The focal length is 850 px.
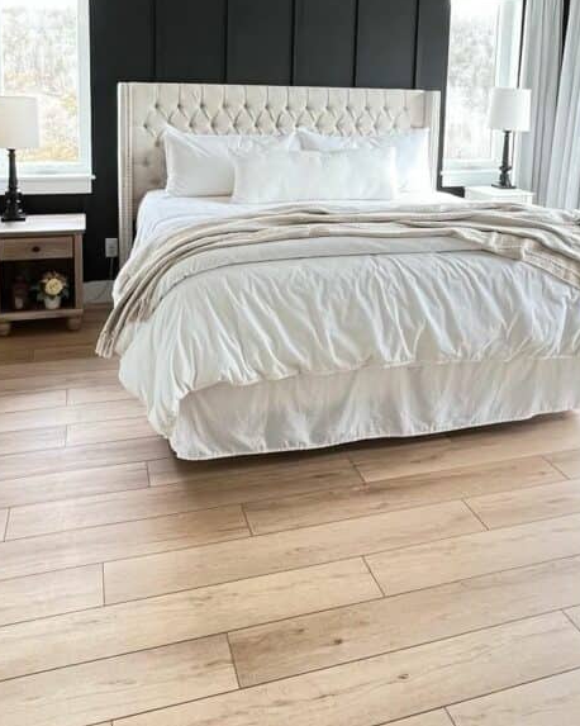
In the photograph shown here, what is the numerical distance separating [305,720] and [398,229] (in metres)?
2.05

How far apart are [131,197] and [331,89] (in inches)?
58.5

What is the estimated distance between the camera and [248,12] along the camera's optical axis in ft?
17.7

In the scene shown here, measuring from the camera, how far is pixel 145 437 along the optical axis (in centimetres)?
352

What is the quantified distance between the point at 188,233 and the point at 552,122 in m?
3.87

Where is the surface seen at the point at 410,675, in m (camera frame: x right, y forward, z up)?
(0.30, 2.10, -0.77)

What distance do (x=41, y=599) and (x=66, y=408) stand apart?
1522 mm

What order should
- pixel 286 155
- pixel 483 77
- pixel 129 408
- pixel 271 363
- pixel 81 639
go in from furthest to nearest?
pixel 483 77 > pixel 286 155 > pixel 129 408 > pixel 271 363 > pixel 81 639

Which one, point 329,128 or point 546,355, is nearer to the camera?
point 546,355

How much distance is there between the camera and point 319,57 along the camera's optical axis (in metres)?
5.60

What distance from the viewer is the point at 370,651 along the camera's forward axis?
219 centimetres

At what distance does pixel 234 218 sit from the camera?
3483 millimetres

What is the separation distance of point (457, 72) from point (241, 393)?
12.6 ft

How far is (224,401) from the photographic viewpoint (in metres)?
3.14

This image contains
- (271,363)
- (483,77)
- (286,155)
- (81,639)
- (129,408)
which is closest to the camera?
(81,639)

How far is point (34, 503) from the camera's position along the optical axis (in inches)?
116

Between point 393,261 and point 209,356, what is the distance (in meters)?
0.84

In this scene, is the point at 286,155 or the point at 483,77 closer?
the point at 286,155

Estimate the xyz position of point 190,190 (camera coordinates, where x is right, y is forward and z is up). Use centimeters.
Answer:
(-57, 490, 98)

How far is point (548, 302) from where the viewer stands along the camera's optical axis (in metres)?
3.43

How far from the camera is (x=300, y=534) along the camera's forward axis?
2.78m

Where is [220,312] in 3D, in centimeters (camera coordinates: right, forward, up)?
(-24, 300, 18)

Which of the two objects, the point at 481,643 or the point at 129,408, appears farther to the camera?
the point at 129,408
